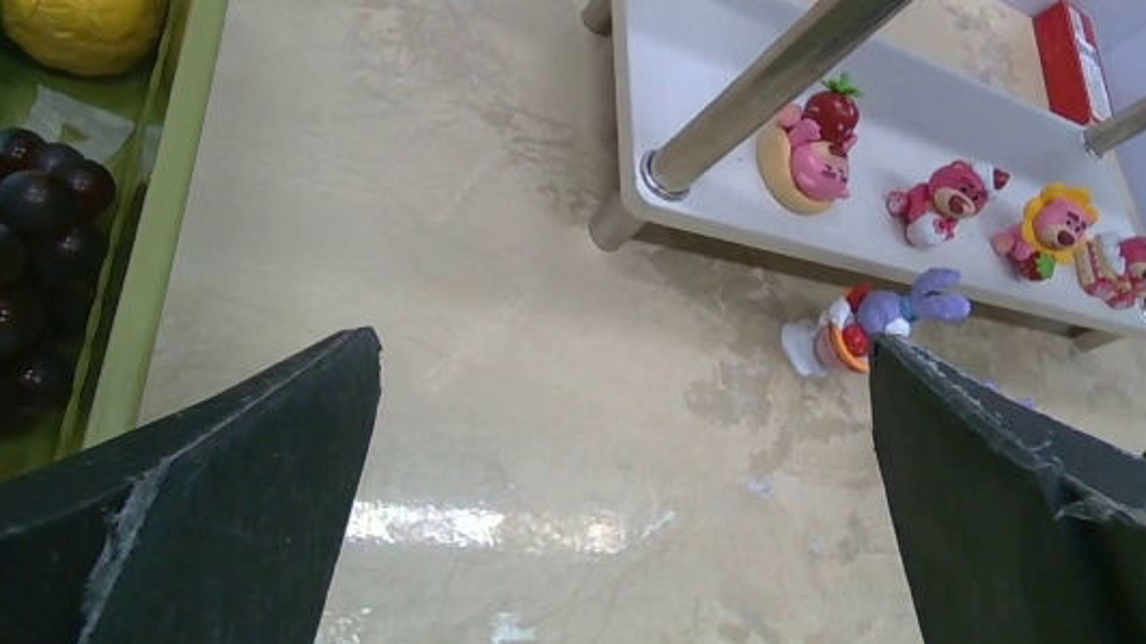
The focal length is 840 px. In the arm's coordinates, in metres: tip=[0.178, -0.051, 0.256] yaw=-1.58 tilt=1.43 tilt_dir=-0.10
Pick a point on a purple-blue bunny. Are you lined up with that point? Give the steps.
Purple-blue bunny: at (884, 313)
Spot straight below the gripper: (311, 566)
Error right in the image ~ 0.267 m
Error up in the image ~ 0.146 m
Image right, in the arm's axes = (cos(yaw), sin(yaw)) = (cos(-1.58), sin(-1.58)) = (-0.009, -1.000)
Image up, in the arm's axes = (-sin(yaw), cos(yaw)) = (1.000, -0.009)
Move = error right * image right + error up * image up = 0.267 * (-0.009, -1.000) + 0.146 * (1.000, -0.009) = (0.144, -0.268) m
Goal = tip + move = (0.178, -0.051) + (0.144, -0.268) = (0.322, -0.319) m
Length of the move = sqrt(0.144**2 + (-0.268)**2) = 0.304 m
Lined up (within 0.02 m)? 0.304 >= 0.02, so no
